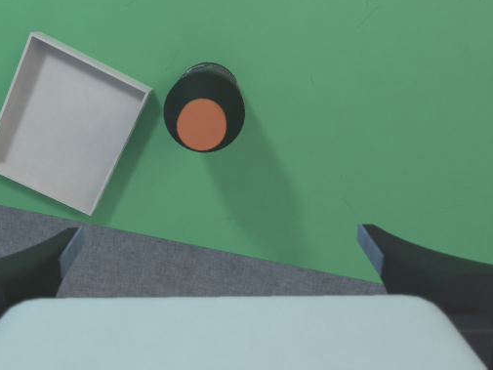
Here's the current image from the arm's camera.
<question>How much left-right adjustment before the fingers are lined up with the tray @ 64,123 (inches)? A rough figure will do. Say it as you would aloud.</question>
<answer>Six inches to the left</answer>
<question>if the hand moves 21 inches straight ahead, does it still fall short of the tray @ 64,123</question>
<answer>No</answer>
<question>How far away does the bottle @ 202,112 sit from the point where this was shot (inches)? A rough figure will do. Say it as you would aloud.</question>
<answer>Nine inches</answer>
